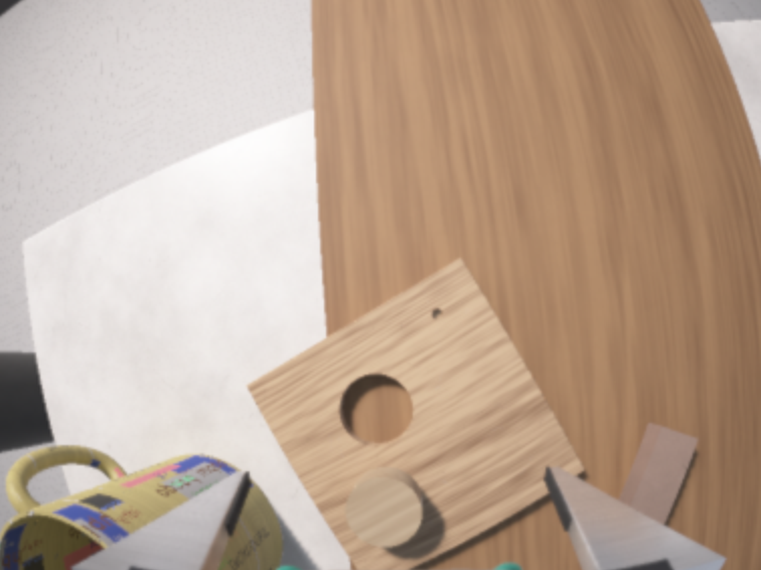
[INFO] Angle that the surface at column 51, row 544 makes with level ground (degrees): 90°
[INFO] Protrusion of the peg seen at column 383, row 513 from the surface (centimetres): 1.9 centimeters
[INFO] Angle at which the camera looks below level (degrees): 80°
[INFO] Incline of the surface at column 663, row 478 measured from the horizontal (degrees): 0°
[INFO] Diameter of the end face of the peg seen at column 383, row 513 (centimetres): 3.3 centimeters
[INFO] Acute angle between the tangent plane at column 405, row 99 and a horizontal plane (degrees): 0°
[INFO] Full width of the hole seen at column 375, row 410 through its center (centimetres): 3.5 centimeters
